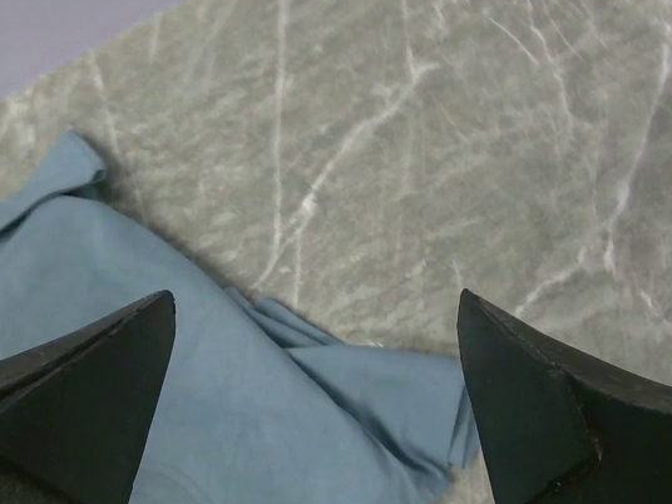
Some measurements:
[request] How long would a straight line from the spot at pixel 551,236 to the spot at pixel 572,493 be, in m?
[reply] 0.277
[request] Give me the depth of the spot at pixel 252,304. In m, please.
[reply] 0.391
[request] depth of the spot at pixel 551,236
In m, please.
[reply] 0.330
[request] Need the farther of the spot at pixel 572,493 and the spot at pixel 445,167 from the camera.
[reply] spot at pixel 445,167
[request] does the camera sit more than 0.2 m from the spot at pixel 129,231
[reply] Yes.
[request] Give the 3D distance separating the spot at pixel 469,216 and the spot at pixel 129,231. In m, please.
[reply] 0.275
